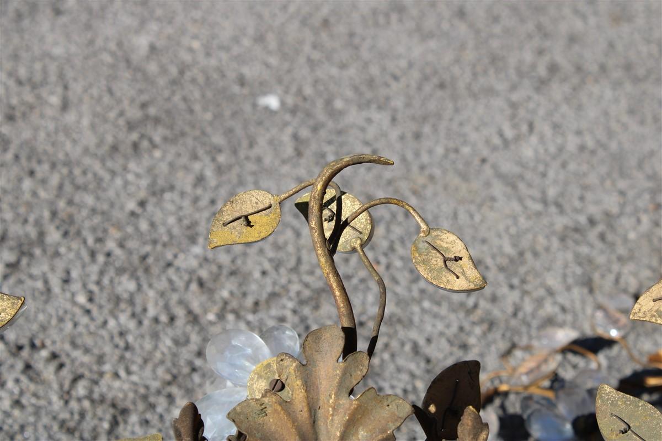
<question>How wide does the metal foliage sprig at pixel [329, 240] measure, in centimetres?</question>
<answer>12.7 cm.</answer>
<question>From where this photo was taken, how far away is the metal leaf with rust at pixel [347, 209], in centimetres?</question>
<answer>51.9 cm.</answer>
<question>Let's figure out how wide the gilded metal leaf at pixel [446, 262] is. In centimetres, please.</question>
<answer>2.4 cm.</answer>
<question>wondering how long the gilded metal leaf at pixel [446, 262] is
In centimetres, please.</question>
<answer>3.8 cm.</answer>
<question>Can you tell whether the clear crystal bead at pixel [236, 354] is broader than 1 cm? True or false?</question>
<answer>True.</answer>
<question>Can I get the width of the metal leaf with rust at pixel [347, 209], in centimetres?</question>
<answer>2.5 cm.</answer>
